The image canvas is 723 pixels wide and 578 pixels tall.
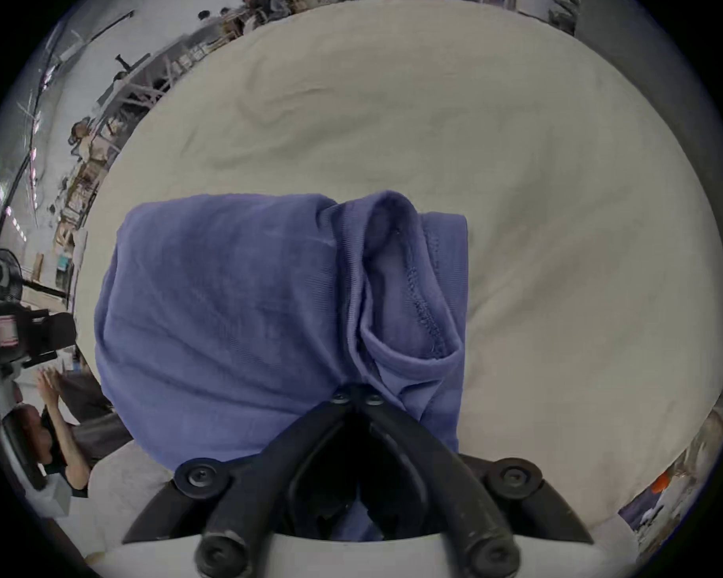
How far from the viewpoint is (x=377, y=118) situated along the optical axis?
13.7cm

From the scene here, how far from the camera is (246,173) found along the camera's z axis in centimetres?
14.4

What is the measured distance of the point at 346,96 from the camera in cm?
14.4

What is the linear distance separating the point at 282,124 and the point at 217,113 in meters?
0.153

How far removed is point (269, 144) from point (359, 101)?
0.080 metres

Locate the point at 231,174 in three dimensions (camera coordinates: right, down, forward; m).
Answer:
(-0.106, -0.094, 0.148)

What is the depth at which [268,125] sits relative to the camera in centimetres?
15.4

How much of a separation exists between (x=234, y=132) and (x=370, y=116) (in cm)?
14.1

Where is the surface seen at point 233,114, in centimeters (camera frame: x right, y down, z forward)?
(-14.6, -20.0, 17.8)

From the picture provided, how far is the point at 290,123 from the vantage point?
14.8cm

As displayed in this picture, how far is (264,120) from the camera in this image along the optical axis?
15.8 centimetres

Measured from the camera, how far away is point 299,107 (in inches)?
5.98

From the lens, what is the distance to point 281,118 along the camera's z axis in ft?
0.502

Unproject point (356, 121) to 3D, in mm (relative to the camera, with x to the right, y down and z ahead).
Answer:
(-3, -124, 137)

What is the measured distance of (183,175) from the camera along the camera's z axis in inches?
6.69
